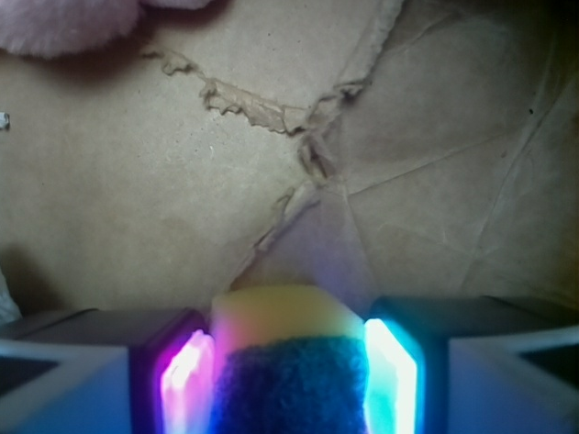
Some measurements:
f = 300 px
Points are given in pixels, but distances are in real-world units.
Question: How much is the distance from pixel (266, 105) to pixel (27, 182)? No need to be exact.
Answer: That's roughly 0.06 m.

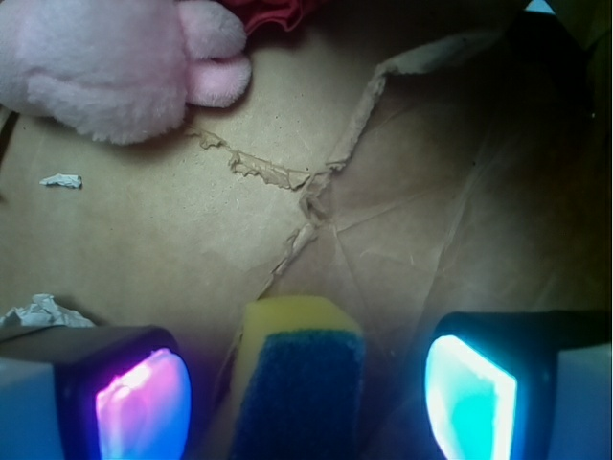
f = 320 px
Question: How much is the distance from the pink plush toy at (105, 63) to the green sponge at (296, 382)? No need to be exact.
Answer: That's roughly 0.09 m.

